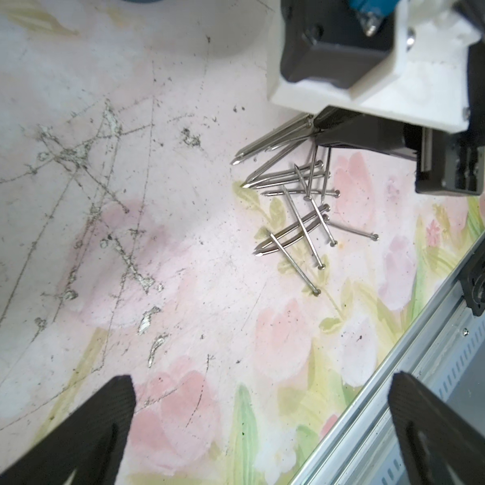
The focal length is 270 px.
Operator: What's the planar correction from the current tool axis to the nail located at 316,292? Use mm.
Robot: Shift 47 millimeters to the right and 56 millimeters down.
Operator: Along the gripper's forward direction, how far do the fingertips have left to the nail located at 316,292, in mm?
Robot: Roughly 124 millimeters.
